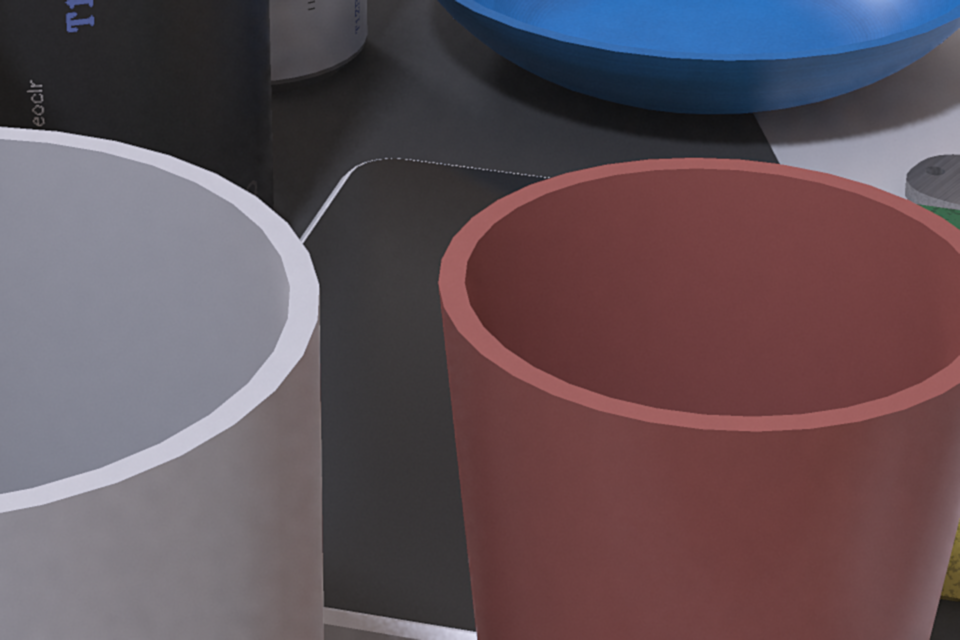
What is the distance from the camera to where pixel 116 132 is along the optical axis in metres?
0.48

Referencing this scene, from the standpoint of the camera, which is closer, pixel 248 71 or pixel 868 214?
pixel 868 214

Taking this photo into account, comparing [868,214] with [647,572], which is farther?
[868,214]

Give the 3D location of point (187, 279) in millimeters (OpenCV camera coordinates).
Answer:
(-33, -5, 315)

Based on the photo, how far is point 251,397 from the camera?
0.27 metres

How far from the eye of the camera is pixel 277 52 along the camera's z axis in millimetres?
580

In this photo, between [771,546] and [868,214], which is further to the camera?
[868,214]

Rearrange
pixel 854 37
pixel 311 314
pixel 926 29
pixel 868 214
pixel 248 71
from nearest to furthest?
pixel 311 314, pixel 868 214, pixel 248 71, pixel 926 29, pixel 854 37

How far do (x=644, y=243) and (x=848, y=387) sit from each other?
0.103 ft

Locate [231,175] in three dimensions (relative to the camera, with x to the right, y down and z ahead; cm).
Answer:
(-4.5, -2.6, 50.1)

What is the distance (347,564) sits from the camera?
42.2 cm

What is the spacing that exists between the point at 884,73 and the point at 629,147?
2.11 inches

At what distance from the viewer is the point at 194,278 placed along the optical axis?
0.31 metres

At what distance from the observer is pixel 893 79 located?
23.72 inches

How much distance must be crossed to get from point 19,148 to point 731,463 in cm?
8.9

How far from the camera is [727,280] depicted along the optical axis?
1.159 ft

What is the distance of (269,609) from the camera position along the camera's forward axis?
0.918 ft

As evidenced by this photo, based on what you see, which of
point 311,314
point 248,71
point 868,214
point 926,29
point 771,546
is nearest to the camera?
point 311,314

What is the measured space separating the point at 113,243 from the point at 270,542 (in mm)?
57

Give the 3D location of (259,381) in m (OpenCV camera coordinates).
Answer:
(-0.021, 0.006, 0.271)

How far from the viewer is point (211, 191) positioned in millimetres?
306

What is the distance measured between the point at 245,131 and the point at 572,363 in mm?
164

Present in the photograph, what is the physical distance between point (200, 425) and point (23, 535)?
2.1cm
